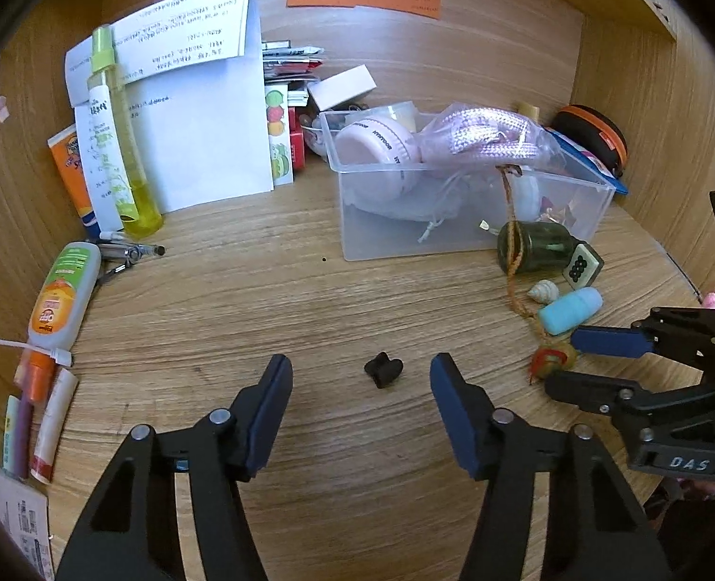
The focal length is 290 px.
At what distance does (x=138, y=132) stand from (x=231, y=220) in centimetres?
14.3

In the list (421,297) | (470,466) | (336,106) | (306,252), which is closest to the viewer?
(470,466)

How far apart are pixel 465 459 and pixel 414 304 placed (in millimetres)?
119

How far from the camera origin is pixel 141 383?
0.428ft

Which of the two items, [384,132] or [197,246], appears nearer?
[384,132]

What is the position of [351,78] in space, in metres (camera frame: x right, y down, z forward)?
(-0.008, -0.236, 0.262)

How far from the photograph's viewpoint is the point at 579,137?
0.329 meters

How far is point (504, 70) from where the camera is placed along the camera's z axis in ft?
1.082

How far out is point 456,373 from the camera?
0.325 ft

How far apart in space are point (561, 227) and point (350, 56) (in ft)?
1.083

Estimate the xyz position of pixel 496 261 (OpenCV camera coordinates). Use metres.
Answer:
(0.111, -0.023, 0.214)

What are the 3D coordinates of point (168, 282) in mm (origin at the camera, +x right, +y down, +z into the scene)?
(-144, -6, 188)

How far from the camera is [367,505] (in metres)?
0.100

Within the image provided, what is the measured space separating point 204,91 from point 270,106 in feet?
0.229

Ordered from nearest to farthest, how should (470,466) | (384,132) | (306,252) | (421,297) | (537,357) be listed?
(470,466) → (537,357) → (384,132) → (421,297) → (306,252)

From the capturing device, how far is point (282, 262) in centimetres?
20.5

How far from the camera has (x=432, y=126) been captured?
139 mm

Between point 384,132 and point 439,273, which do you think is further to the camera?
point 439,273

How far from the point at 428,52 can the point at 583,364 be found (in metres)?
0.423

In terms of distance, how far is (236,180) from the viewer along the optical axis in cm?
26.4

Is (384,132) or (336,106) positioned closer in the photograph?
(384,132)

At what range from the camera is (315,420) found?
5.04 inches

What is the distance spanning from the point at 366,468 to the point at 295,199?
0.783 ft
